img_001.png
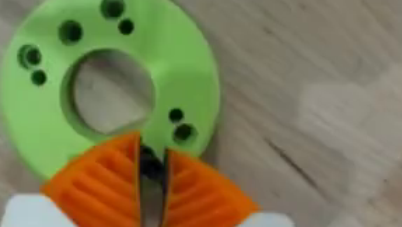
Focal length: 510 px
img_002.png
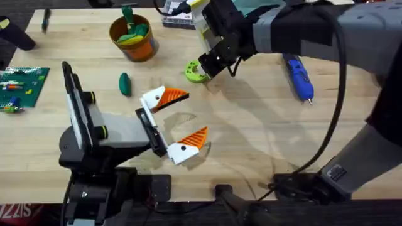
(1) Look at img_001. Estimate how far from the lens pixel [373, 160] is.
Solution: about 23.5 cm
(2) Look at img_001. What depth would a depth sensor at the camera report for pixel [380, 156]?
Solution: about 23.5 cm
